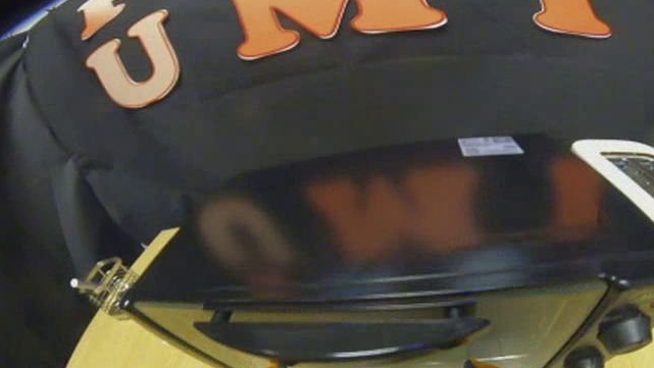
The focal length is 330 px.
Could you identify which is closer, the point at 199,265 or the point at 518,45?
the point at 199,265

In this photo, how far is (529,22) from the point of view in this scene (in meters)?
0.389

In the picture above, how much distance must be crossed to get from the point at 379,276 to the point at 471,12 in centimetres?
47.3

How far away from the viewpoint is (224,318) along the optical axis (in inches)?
6.59

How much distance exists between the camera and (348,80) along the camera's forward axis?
50.6cm

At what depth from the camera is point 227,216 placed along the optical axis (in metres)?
0.284

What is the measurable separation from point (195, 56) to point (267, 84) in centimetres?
16.0

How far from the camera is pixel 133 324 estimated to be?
468mm

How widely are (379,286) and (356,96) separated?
1.408 feet

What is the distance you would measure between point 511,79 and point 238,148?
0.492m

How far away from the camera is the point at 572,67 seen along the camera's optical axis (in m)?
0.402

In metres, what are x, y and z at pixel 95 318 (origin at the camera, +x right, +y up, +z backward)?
(-0.518, -0.282, -0.538)

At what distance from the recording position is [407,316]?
139 mm

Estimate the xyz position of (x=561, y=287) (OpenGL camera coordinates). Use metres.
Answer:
(0.104, -0.048, -0.115)

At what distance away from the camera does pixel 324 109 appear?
54.2cm

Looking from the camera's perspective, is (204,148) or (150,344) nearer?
(150,344)

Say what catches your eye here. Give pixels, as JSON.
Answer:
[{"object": "oven", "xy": [417, 253]}]
